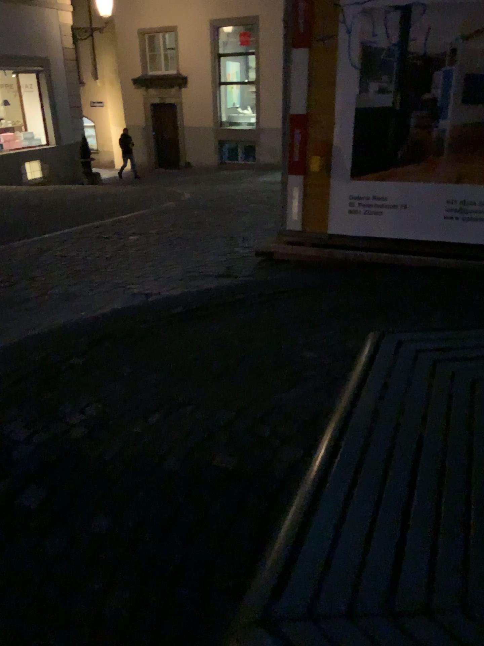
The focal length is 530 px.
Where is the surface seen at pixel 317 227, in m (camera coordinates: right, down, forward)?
(0.71, -0.82, 4.89)

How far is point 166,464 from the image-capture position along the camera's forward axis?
6.71 feet

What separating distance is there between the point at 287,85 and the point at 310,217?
1.15 meters

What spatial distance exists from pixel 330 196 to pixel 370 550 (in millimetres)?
3864

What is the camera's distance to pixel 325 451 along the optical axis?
1465 millimetres

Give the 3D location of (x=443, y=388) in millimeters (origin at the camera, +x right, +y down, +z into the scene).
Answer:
(684, 245, 1785)

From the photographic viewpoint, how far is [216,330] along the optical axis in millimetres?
3326

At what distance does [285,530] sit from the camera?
1182 millimetres

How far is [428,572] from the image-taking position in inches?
43.4

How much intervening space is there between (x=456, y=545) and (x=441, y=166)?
3.72 meters

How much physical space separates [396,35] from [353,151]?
907 mm

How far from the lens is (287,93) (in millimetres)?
4543

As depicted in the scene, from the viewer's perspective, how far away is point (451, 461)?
1.44m

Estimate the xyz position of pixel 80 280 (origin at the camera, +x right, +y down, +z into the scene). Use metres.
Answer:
(-1.43, -0.32, 4.72)

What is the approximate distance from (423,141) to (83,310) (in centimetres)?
302

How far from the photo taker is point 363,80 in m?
4.28

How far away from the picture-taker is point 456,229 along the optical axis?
4.38 m
